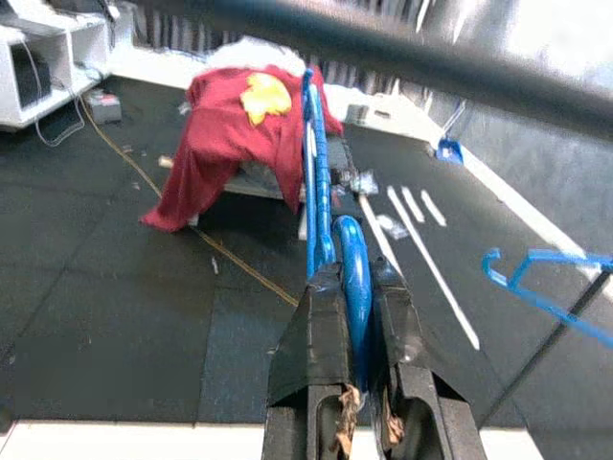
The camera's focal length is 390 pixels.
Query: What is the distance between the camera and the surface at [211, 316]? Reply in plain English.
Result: Roughly 109 centimeters.
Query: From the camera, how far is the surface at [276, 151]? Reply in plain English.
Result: It's 119 centimeters away.
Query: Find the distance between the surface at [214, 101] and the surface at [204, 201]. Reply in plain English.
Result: 32 centimeters or so.
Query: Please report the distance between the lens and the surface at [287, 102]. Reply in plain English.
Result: Estimated at 131 centimeters.
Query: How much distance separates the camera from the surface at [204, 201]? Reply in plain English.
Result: Approximately 122 centimeters.
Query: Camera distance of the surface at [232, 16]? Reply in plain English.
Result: 12 centimeters from the camera.
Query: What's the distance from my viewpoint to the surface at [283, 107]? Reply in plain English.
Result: Estimated at 129 centimeters.
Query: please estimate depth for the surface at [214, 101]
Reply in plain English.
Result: 123 centimeters or so.
